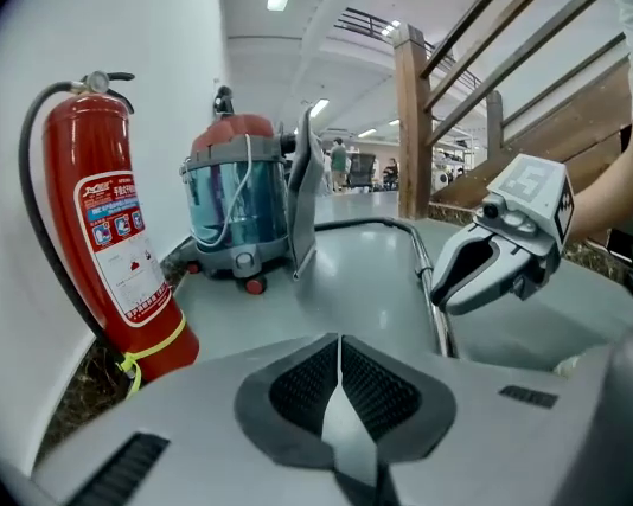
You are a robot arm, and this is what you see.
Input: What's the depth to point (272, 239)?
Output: approx. 522 millimetres
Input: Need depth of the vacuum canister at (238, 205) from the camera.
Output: approx. 435 millimetres
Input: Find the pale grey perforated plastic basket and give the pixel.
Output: I can't find the pale grey perforated plastic basket in this picture.
